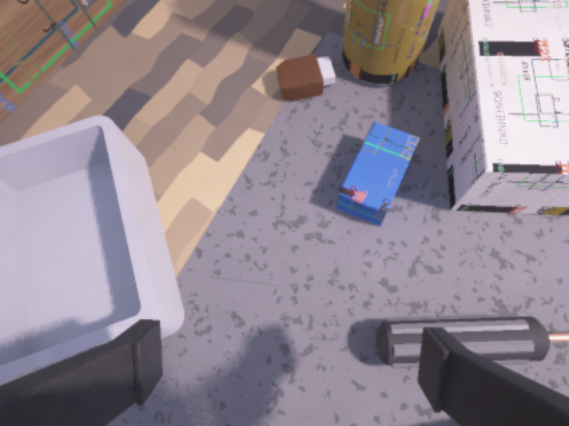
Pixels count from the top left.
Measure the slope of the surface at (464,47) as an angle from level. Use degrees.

90

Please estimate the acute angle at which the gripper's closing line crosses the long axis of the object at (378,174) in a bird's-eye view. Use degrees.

66

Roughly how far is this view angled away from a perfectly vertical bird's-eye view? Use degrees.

24

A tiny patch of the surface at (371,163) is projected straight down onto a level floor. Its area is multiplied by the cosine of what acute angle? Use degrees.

0

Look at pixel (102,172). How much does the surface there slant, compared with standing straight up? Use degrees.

90

